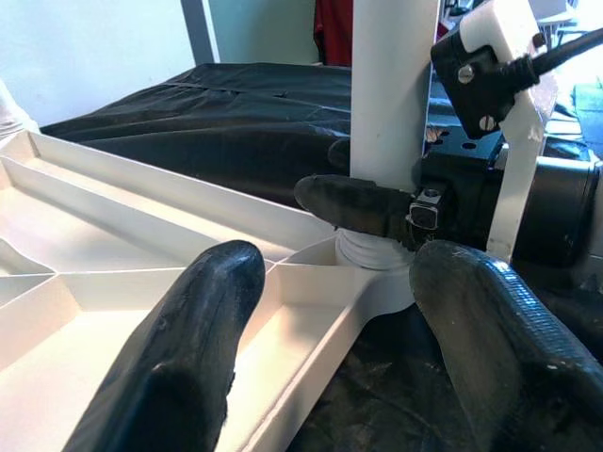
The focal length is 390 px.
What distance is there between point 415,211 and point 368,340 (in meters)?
0.08

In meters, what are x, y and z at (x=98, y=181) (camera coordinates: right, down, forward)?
(-0.213, -0.047, 0.402)

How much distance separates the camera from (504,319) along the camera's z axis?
64 millimetres

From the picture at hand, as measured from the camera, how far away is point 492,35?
13.6 cm

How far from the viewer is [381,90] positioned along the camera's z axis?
187 mm

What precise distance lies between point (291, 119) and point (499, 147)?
35.2 cm

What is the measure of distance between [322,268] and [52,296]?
0.16 metres

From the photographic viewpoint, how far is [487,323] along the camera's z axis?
0.221ft

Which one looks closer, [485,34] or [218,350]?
[218,350]

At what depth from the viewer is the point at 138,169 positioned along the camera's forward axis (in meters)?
0.35

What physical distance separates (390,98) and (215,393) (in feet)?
0.53

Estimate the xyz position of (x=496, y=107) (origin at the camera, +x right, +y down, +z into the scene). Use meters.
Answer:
(0.074, -0.045, 0.145)

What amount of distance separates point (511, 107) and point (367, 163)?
7.8cm

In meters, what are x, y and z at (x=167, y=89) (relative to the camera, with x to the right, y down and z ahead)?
(-0.248, -0.252, 0.711)

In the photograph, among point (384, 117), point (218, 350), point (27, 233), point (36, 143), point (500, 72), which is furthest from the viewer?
point (36, 143)

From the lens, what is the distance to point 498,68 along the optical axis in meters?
0.14

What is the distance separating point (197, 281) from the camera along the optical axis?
0.07m

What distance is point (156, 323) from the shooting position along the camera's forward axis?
6.3 cm

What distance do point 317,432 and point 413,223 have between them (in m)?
0.11

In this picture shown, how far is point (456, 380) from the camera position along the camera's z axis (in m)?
0.08

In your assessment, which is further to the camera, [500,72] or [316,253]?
[316,253]

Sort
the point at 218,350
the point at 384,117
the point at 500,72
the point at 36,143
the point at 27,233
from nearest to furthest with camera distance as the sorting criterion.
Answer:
the point at 218,350 → the point at 500,72 → the point at 384,117 → the point at 27,233 → the point at 36,143
